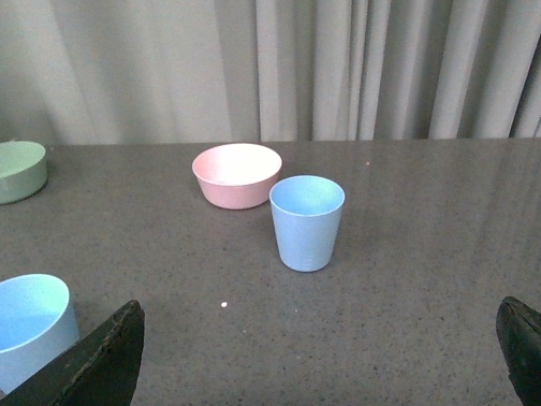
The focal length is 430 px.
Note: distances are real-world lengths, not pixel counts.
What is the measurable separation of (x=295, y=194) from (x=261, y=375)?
0.196m

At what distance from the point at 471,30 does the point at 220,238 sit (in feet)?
1.572

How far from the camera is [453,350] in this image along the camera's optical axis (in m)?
0.359

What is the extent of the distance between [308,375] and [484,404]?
0.137m

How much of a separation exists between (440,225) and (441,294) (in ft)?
0.412

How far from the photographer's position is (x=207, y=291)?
1.403ft

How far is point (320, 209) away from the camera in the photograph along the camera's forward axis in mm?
466

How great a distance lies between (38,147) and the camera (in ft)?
2.114

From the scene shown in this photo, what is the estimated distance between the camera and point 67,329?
316 mm

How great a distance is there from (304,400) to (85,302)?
235 millimetres

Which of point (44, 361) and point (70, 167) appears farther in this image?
point (70, 167)

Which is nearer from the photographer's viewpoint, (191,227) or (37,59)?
(191,227)

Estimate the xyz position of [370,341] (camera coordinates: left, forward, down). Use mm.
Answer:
(-88, 370, 122)

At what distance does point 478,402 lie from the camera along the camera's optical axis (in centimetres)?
31.8

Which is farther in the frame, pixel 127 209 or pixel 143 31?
pixel 143 31

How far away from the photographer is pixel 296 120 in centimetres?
73.2

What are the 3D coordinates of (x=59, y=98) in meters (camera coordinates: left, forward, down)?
(0.339, 0.698, -0.168)

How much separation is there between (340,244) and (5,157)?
0.515m

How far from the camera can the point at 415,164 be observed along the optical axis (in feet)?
2.154

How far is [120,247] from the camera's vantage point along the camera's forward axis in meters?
0.494

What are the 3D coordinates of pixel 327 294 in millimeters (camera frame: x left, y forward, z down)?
(-57, 420, 91)

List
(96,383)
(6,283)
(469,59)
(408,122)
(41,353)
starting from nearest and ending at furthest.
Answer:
(96,383) < (41,353) < (6,283) < (469,59) < (408,122)

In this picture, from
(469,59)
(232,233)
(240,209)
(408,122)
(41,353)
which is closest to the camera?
(41,353)
